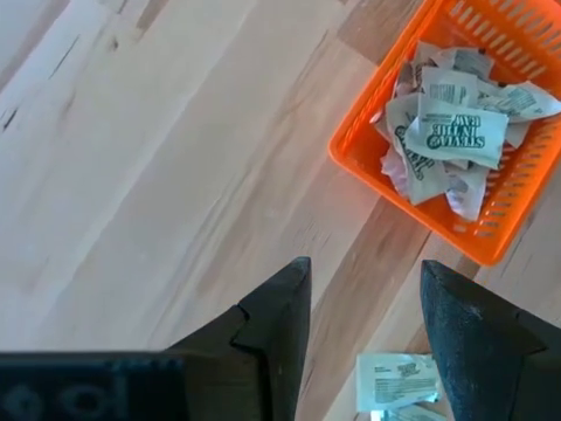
From the camera's view, relative to the pale packet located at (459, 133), the orange bin located at (546, 48) is on the right.
the on-screen vertical direction for getting the orange bin located at (546, 48) to the pale packet is down
